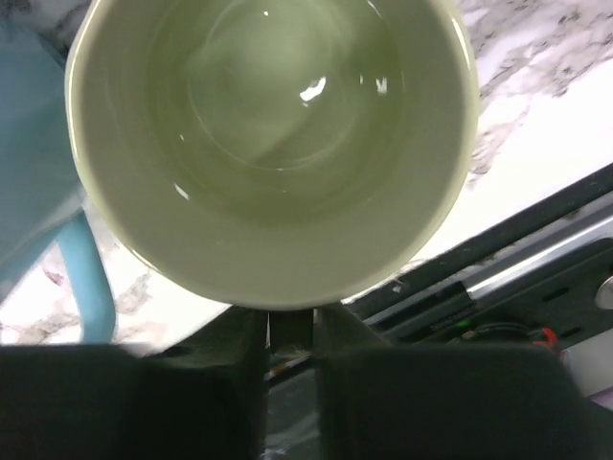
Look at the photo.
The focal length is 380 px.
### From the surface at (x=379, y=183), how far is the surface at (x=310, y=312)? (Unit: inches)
1.8 in

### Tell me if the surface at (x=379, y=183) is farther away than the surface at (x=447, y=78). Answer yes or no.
yes

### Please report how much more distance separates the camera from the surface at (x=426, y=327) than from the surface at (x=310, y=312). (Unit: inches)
5.1 in

